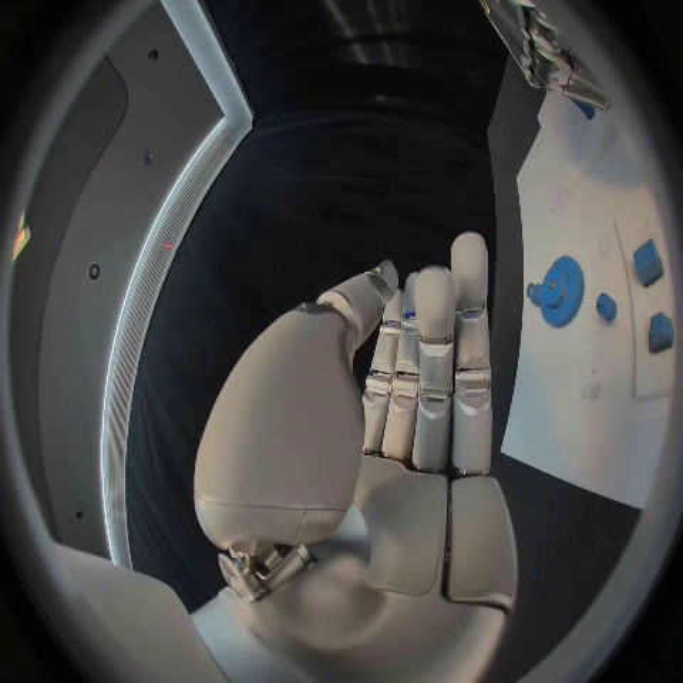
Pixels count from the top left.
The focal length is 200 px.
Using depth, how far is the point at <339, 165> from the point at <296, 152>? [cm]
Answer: 30.2
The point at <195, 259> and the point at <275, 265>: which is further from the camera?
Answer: point at <195, 259>
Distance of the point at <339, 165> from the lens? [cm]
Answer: 75.9
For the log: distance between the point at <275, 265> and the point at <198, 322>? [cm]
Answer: 44.2
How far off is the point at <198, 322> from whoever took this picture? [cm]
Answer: 75.6
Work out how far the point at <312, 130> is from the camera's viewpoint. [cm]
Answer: 86.5
